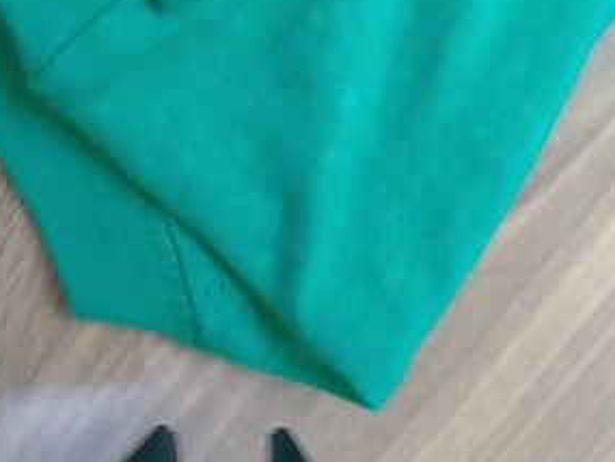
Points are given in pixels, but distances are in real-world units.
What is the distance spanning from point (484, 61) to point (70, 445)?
10.4 centimetres

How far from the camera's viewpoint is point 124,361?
0.520ft

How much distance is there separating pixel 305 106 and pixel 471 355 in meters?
0.08

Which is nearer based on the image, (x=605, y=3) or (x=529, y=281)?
(x=605, y=3)

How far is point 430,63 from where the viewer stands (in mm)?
146

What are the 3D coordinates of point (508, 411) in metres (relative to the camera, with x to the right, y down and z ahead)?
(0.048, 0.043, 0.202)

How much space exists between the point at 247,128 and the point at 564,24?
0.06m

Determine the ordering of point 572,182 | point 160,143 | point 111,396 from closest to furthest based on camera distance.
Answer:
1. point 160,143
2. point 111,396
3. point 572,182

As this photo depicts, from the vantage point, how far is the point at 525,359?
198mm

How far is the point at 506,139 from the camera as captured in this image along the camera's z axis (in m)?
0.15

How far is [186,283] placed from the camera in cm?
15.0

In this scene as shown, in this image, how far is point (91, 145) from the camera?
5.48 inches

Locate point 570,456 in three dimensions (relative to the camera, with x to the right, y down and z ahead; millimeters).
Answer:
(68, 58, 216)

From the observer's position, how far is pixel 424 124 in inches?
5.85

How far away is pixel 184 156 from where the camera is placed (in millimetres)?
140

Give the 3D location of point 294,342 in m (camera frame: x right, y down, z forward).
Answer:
(-0.003, 0.021, 0.159)

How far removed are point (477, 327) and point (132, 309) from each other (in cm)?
8.0

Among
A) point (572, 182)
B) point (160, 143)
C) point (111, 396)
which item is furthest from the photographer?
point (572, 182)

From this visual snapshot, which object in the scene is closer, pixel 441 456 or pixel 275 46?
pixel 275 46

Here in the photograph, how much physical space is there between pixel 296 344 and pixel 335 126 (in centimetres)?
4.2

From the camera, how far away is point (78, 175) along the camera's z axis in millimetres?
140

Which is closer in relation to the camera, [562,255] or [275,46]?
[275,46]
